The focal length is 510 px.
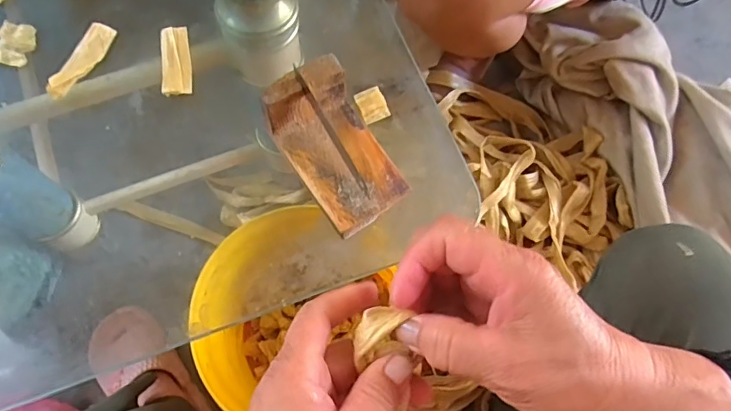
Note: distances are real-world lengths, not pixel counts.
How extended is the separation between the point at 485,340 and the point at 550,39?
715 mm

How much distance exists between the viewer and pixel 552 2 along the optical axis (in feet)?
1.968

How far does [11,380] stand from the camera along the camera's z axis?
2.041 ft

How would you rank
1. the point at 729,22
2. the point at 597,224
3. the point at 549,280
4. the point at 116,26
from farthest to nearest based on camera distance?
the point at 729,22 > the point at 597,224 > the point at 116,26 > the point at 549,280

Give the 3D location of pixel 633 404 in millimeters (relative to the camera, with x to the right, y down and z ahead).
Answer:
(111, 83, 210)

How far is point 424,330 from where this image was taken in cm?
23.1

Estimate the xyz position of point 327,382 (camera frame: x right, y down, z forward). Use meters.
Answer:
(-0.018, 0.084, 0.238)

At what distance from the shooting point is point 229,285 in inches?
23.34

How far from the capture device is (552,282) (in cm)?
21.5

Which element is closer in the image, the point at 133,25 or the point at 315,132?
the point at 315,132

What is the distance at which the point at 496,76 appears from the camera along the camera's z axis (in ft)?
3.076

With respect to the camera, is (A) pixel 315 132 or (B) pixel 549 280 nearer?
(B) pixel 549 280

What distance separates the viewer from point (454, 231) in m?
0.225

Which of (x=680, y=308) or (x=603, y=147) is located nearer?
(x=680, y=308)

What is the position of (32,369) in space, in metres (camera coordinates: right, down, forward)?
(-0.433, 0.214, 0.657)

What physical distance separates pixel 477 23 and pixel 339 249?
33.9cm

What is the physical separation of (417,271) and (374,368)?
52 millimetres

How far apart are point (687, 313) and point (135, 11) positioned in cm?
47.5

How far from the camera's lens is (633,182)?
764 millimetres

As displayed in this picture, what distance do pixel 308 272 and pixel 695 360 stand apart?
229mm

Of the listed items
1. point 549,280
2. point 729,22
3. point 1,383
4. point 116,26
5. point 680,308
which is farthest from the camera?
point 729,22

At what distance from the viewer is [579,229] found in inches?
31.33

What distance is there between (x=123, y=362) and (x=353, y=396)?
59.9 cm
